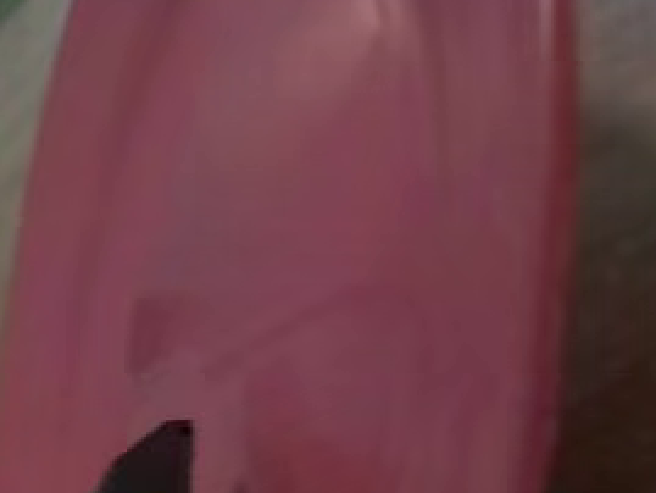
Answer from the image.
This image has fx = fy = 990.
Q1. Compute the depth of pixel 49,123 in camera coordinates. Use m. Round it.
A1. About 0.22 metres.

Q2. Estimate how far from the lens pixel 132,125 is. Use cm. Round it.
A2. It's roughly 20 centimetres from the lens.

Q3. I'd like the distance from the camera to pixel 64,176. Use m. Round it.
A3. Its depth is about 0.22 metres.

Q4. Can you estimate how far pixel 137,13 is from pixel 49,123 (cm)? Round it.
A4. I'd say 4 centimetres.

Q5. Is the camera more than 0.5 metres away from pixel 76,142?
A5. no

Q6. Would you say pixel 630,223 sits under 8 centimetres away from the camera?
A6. no

